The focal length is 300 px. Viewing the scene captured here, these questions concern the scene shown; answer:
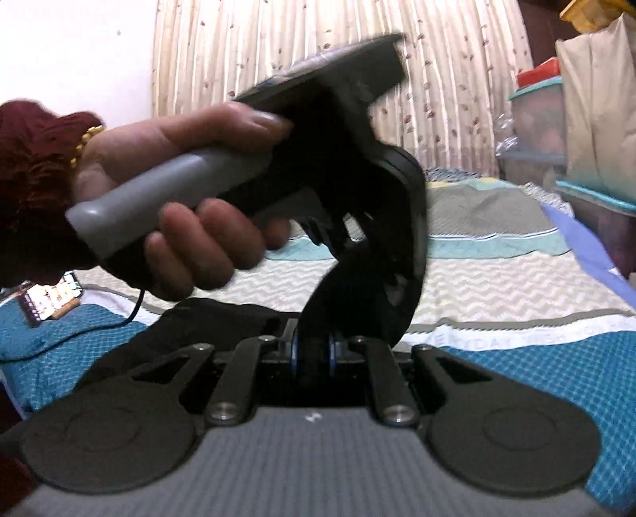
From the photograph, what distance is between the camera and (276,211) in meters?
0.146

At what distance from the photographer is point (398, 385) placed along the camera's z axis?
66mm

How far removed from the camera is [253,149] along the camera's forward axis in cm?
12.7

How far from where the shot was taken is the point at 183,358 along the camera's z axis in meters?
0.081

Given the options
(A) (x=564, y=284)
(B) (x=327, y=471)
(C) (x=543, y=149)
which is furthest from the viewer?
(C) (x=543, y=149)

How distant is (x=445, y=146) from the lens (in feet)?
4.338

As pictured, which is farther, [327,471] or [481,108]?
[481,108]

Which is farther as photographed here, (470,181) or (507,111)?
(507,111)

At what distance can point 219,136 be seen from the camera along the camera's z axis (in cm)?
12.3

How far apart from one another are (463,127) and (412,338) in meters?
1.329

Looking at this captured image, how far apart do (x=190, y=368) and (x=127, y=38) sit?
7.070ft

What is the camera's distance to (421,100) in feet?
4.116

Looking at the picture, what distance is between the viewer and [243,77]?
54.92 inches

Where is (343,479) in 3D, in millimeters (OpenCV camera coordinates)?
(5, 36, 39)

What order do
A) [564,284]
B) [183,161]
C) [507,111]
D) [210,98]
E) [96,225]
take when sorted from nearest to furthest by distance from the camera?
[96,225], [183,161], [564,284], [507,111], [210,98]

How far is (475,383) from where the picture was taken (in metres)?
0.062

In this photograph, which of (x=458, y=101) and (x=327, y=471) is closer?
(x=327, y=471)

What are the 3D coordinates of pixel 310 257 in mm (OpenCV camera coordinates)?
(-12, -7, 714)

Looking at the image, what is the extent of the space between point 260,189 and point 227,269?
41 mm

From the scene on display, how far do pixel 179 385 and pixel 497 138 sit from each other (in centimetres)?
159.7

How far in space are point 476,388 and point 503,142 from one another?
156.0cm

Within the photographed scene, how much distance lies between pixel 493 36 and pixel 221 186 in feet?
5.600

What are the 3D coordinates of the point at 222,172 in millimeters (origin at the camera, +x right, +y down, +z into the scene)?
(-43, -40, 128)
